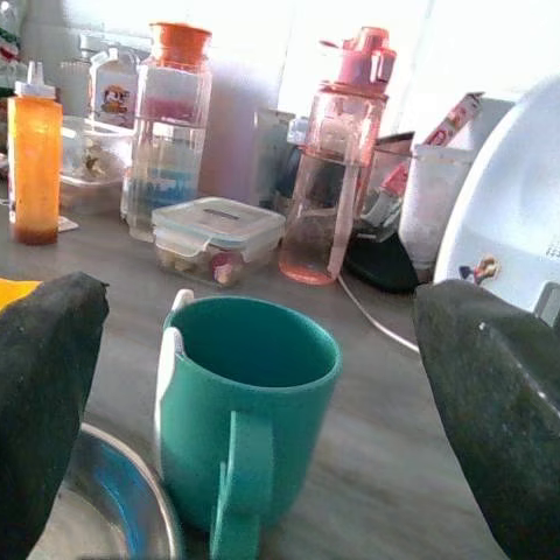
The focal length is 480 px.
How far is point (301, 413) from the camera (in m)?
0.19
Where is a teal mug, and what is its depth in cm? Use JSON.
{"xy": [219, 446], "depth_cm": 19.0}
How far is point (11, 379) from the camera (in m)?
0.06
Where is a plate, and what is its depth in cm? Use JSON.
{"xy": [112, 512], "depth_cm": 20.7}
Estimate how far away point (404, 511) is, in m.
0.25
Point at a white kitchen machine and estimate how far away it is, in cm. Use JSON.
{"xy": [525, 230], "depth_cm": 39.3}
